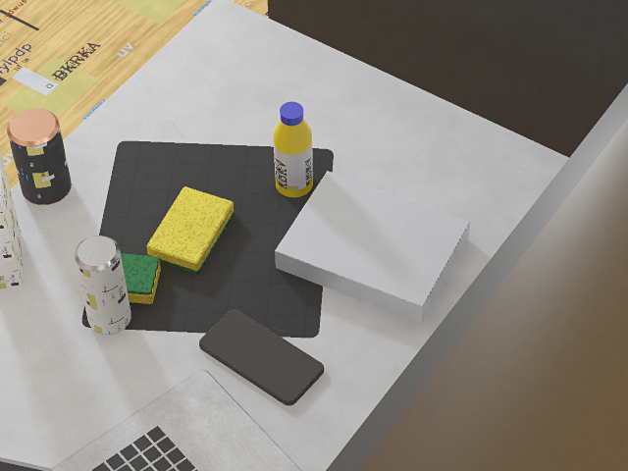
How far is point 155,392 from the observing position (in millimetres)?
1820

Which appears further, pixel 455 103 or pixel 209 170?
pixel 455 103

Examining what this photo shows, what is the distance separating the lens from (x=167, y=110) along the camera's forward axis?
2.116 metres

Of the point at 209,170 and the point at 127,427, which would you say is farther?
the point at 209,170

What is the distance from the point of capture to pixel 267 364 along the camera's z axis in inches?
72.12

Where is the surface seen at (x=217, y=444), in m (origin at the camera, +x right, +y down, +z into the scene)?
(-0.111, 0.241, 1.758)

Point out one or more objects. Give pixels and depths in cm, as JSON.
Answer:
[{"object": "phone", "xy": [261, 357], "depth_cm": 183.8}]

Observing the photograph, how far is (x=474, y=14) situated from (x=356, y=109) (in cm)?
22.7

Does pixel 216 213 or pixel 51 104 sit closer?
pixel 216 213

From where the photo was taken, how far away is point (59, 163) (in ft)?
6.442

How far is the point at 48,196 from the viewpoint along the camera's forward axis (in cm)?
199.2

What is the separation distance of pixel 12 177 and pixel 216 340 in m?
1.443

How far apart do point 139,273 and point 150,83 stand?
360 mm

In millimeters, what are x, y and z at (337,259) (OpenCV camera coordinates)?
(29, 30, 1898)

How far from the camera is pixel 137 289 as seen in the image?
1.884 m

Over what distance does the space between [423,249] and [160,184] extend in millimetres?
371

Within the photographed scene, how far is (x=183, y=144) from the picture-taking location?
207.3 centimetres

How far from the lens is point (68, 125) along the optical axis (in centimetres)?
327.6
